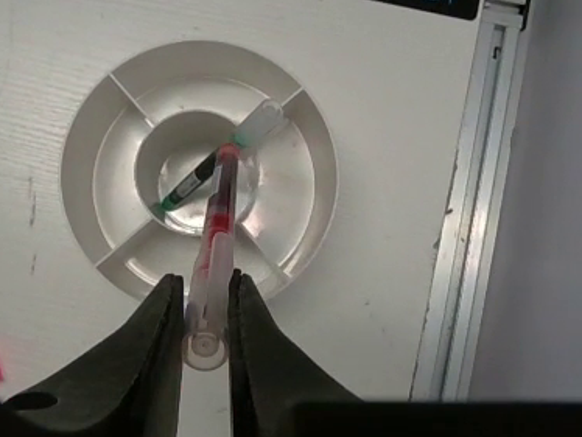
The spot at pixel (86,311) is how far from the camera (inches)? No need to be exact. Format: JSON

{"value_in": 16}

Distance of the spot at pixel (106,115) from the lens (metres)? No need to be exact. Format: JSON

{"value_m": 0.36}

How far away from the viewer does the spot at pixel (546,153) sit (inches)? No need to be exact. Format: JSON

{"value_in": 17}

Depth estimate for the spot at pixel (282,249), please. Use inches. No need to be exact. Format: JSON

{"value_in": 16}

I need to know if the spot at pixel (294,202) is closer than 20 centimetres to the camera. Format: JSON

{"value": false}

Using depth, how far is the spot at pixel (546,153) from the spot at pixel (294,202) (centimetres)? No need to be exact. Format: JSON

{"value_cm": 18}

